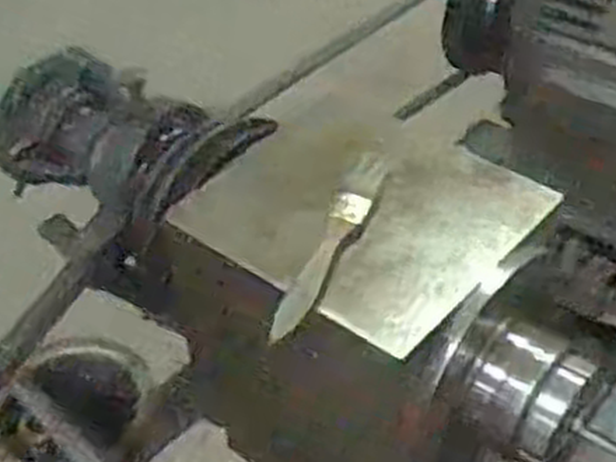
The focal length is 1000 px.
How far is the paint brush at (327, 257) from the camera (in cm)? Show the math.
Edges: (378, 154), (282, 339)
Actual size across the view ≈ 11.5 cm
Size in the image = √((378 − 282)² + (339 − 154)²) = 208 px
Depth = focal length × actual size / size in the image = 1000 × 11.5 / 208 = 55.3 cm
